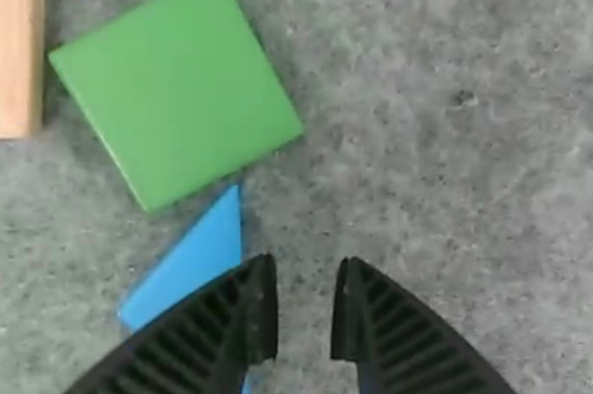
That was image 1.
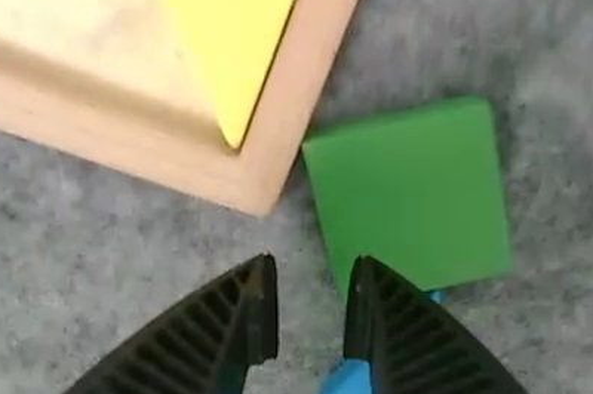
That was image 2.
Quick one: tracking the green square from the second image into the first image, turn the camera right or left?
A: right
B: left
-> B
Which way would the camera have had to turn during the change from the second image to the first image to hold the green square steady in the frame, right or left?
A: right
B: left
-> B
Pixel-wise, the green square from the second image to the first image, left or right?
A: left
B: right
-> A
